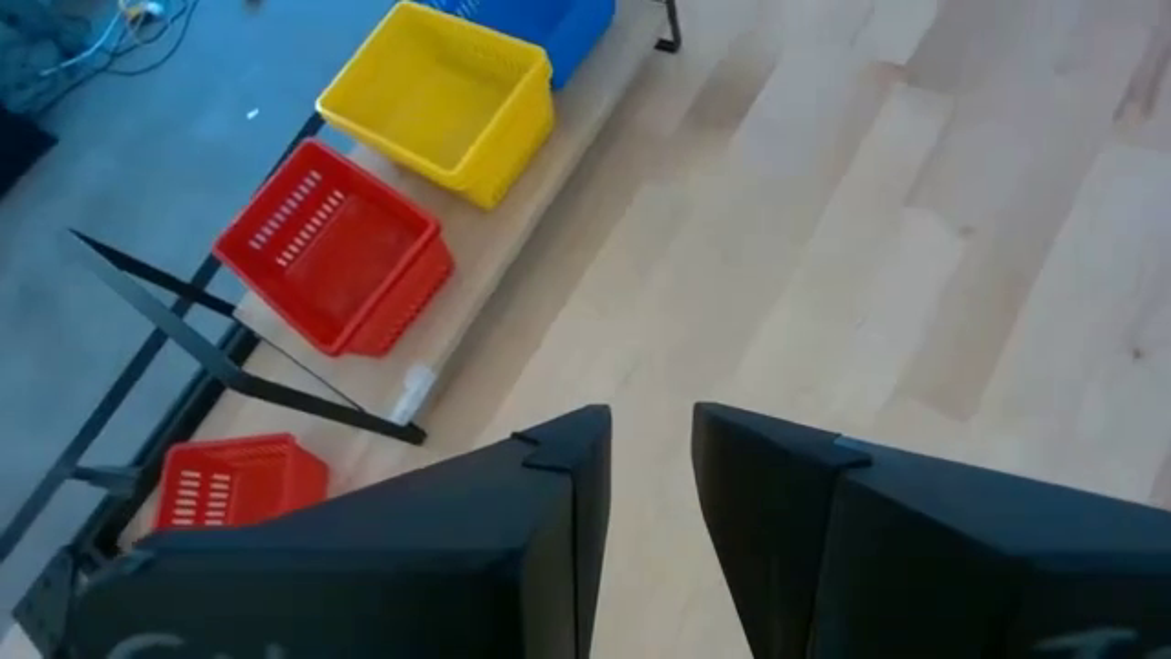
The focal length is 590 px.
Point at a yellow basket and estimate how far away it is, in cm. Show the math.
Position in the image: (441, 97)
Edges: (361, 46), (540, 143)
Size in pixels = √((540 − 361)² + (143 − 46)²) = 204 px
Real size ≈ 16.1 cm
Distance = focal length × real size ÷ size in pixels = 590 × 16.1 ÷ 204 = 46.6 cm
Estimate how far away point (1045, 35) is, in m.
0.448
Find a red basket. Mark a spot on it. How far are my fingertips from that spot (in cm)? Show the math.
Where the fingertips would meet: pixel (645, 438), depth ≈ 11.0 cm
Red basket: pixel (332, 246), depth ≈ 48.1 cm
Ahead = object depth − fingertip depth = 48.1 − 11.0 = 37.1 cm
Right of the fingertips ≈ -22.0 cm
Down from the fingertips ≈ -9.1 cm
Straight-line distance = √(ahead² + right² + down²) = √(37.1² + (-22.0)² + (-9.1)²) = 44.1 cm
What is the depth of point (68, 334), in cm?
186.7
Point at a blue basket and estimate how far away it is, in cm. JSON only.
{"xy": [571, 30], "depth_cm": 46.2}
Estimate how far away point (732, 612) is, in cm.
37.1
